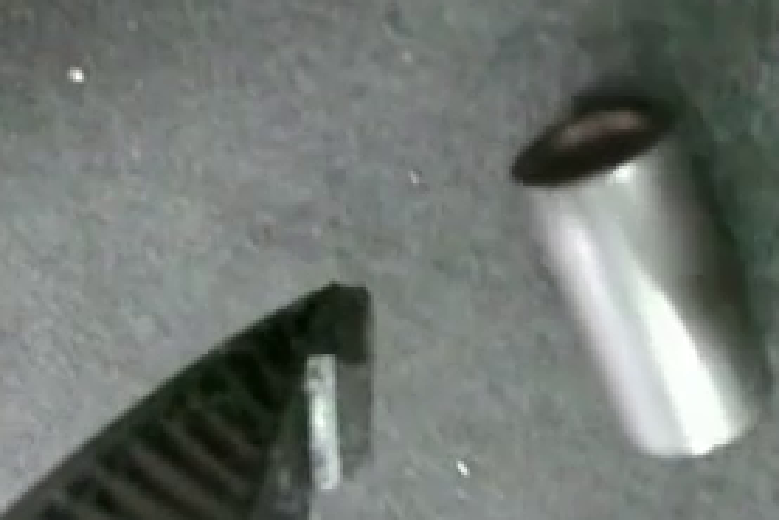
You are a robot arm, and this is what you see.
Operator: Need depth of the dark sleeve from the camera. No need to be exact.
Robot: approximately 6 in
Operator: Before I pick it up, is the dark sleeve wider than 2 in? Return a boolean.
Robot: false
